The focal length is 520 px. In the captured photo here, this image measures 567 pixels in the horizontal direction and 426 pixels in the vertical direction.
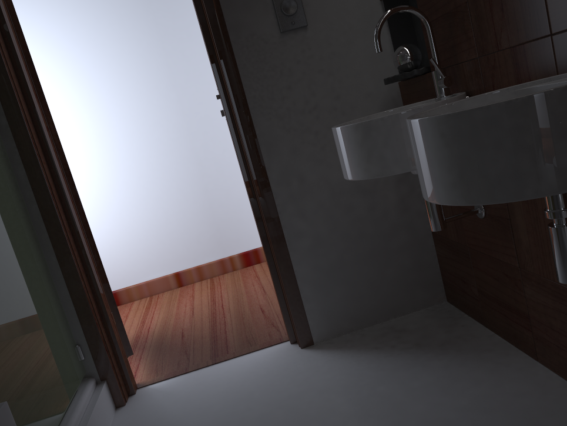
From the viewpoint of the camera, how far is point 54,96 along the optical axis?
11.1ft

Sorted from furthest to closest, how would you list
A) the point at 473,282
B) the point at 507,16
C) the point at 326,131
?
1. the point at 326,131
2. the point at 473,282
3. the point at 507,16

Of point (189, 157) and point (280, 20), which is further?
point (189, 157)

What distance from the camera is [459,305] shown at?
213 cm

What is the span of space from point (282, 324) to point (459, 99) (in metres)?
1.41

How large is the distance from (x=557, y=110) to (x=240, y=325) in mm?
2062

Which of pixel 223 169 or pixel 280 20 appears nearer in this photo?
pixel 280 20

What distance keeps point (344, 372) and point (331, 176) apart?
759 mm

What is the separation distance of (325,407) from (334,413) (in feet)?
0.18

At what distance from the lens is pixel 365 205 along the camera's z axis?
7.03 ft

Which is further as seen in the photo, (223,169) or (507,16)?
(223,169)

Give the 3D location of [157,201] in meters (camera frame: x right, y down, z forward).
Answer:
(-0.86, -0.08, 3.57)

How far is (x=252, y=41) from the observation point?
199cm

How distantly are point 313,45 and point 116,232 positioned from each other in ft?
7.01

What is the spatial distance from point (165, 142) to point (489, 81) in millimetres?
2489

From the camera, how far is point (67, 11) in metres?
3.33

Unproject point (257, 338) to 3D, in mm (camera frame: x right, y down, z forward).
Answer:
(-122, 580, 2405)

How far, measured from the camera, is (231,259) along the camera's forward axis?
3.68 m

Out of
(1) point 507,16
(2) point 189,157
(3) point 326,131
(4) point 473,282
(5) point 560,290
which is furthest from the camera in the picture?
(2) point 189,157

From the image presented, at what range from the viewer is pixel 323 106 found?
2.06 meters

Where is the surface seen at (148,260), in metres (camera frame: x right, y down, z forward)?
(-0.94, 0.33, 3.62)

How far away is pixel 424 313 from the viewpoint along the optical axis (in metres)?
2.20

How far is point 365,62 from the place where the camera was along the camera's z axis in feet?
6.76
